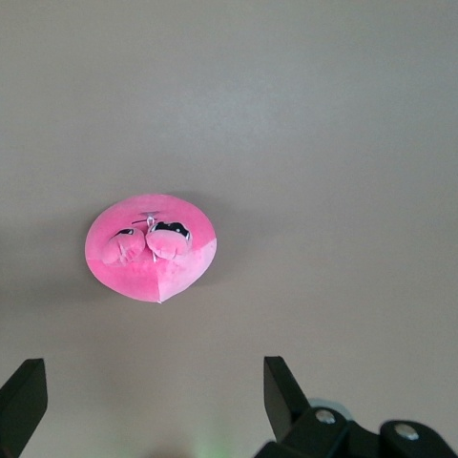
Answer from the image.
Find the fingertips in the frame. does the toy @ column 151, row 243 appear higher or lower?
higher
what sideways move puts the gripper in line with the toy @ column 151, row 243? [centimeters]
left 2.1 centimeters
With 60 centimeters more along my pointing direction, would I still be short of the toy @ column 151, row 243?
no
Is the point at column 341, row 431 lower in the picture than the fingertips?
yes
